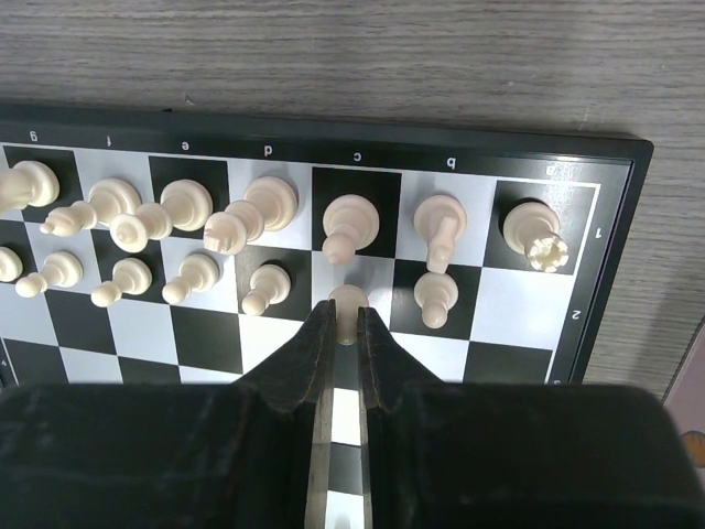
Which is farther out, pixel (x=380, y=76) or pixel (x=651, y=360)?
pixel (x=651, y=360)
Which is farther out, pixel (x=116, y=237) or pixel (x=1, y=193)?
pixel (x=1, y=193)
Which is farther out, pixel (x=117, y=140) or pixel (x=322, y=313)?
pixel (x=117, y=140)
